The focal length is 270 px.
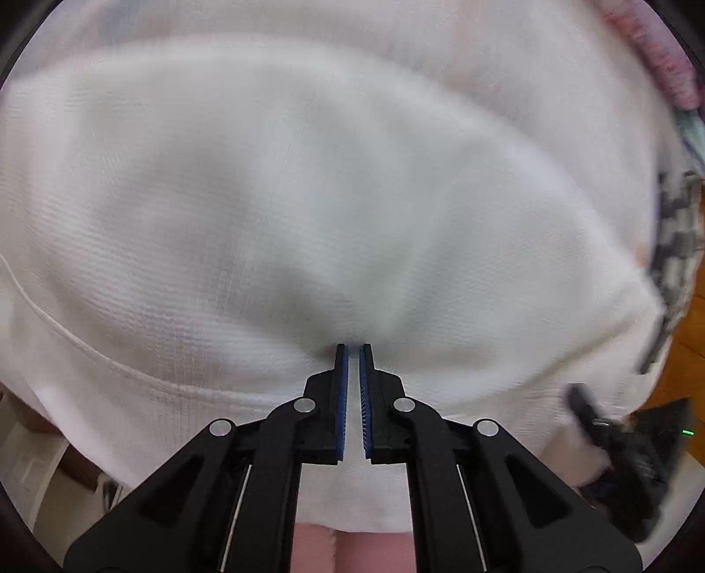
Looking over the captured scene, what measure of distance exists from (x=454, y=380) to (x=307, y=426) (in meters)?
0.084

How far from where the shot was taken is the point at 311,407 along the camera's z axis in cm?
7.5

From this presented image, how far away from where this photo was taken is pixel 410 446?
64mm

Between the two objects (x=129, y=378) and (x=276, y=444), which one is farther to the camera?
(x=129, y=378)

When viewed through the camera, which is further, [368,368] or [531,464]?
[368,368]

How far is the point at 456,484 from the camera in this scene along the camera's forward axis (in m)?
0.046

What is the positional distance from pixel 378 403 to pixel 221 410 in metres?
0.070

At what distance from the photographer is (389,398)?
0.085 metres

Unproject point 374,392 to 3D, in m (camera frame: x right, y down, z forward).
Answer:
(0.007, 0.038, 0.087)

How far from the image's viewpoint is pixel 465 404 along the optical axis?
0.417 feet

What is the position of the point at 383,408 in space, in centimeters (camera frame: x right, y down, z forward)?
(1.0, 4.1, 8.0)

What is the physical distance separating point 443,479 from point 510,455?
0.93 inches

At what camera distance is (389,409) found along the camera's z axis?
0.252 ft

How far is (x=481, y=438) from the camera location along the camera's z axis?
61mm

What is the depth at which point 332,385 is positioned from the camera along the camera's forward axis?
0.294 ft

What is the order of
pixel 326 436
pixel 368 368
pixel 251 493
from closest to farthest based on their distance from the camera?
pixel 251 493 < pixel 326 436 < pixel 368 368
